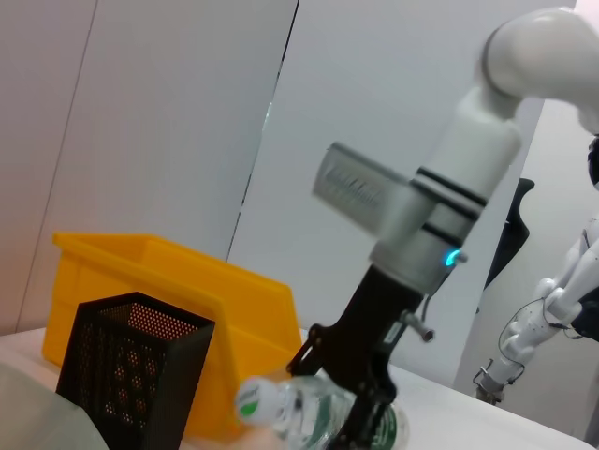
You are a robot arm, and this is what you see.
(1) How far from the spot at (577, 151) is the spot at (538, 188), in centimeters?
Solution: around 20.8 cm
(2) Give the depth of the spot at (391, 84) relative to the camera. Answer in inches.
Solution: around 34.2 in
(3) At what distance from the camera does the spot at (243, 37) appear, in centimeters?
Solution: around 80.4 cm
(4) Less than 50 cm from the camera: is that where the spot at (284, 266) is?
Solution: no
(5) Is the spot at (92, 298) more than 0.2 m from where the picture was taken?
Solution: yes
